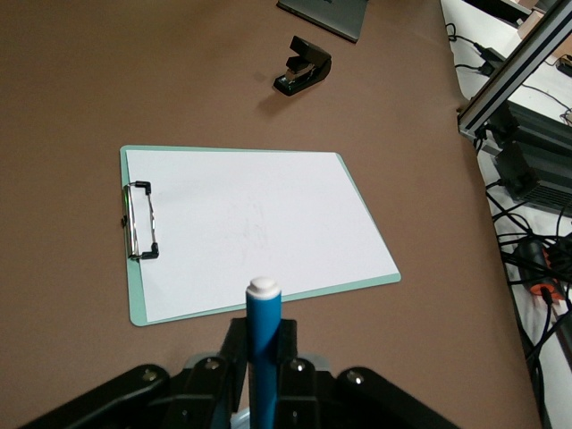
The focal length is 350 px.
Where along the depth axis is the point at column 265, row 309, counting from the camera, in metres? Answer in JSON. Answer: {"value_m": 0.147}
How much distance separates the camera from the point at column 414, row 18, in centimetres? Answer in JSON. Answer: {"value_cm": 113.4}
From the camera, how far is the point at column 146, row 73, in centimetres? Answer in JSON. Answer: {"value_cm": 50.6}
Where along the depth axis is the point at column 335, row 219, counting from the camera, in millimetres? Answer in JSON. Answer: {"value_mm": 453}
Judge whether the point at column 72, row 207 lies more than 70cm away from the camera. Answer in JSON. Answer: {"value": false}
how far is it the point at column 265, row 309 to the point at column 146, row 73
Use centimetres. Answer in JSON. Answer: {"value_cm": 48.1}
